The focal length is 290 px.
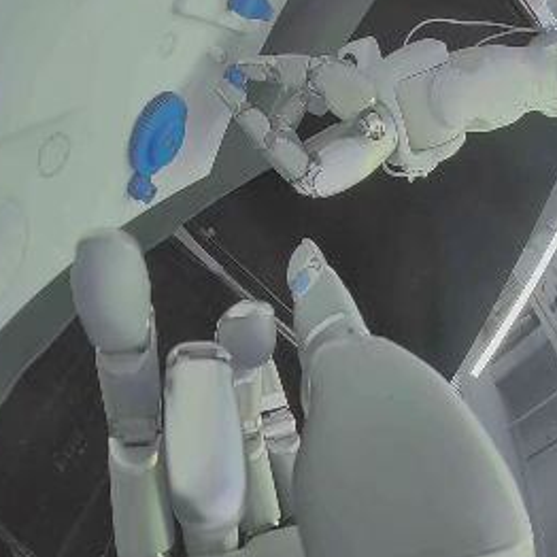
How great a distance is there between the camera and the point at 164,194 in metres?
0.335

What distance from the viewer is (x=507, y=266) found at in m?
0.928

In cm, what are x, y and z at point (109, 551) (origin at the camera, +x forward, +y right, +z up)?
(49.4, -43.0, -47.6)

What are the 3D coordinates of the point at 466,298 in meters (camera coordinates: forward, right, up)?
(0.976, 0.735, -0.038)

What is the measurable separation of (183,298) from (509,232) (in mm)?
1206

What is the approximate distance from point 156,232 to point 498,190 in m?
1.122

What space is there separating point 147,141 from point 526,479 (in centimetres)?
290.1

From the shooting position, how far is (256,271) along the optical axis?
107.8cm

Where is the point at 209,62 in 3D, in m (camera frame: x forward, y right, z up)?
(0.254, -0.070, 0.166)

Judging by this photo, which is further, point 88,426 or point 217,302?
point 217,302

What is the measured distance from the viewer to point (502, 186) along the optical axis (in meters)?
0.871

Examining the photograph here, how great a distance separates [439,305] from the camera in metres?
0.996

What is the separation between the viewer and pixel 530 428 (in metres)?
1.791

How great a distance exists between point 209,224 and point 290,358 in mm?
491

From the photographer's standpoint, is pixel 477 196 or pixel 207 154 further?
pixel 477 196

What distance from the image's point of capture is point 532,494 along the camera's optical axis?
141.9cm

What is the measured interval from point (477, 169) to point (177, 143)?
3.403 feet

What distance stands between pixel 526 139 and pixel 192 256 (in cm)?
126.8

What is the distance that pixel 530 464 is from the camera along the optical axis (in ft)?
5.269

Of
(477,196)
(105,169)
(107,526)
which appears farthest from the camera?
(477,196)

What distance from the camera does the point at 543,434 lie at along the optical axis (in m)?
1.645

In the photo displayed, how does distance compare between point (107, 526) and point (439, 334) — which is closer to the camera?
point (107, 526)

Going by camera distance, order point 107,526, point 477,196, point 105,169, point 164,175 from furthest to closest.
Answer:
point 477,196 > point 107,526 > point 164,175 > point 105,169
